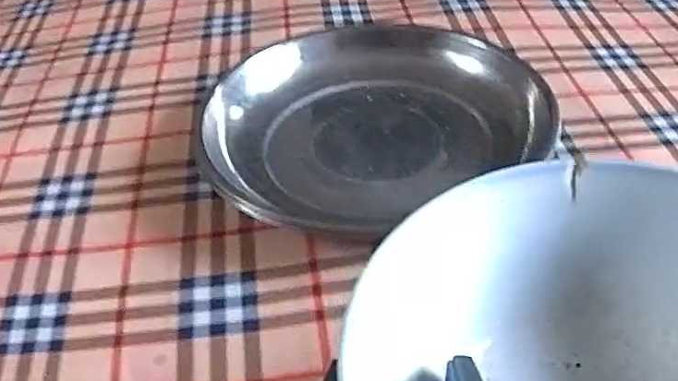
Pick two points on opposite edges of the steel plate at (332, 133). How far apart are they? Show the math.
True span: about 20.8 cm
Edges: (198, 131), (557, 131)
Span in pixels = 557 - 198 = 359 px
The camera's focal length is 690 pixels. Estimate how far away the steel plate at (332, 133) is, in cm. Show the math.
Depth = focal length * true span / span in pixels = 690 * 20.8 / 359 = 40.0 cm
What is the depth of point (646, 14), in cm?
58.5
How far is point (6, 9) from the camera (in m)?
0.59
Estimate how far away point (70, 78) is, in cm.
49.0
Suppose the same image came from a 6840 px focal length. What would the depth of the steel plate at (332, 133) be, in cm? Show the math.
Depth = focal length * true span / span in pixels = 6840 * 20.8 / 359 = 396.3 cm
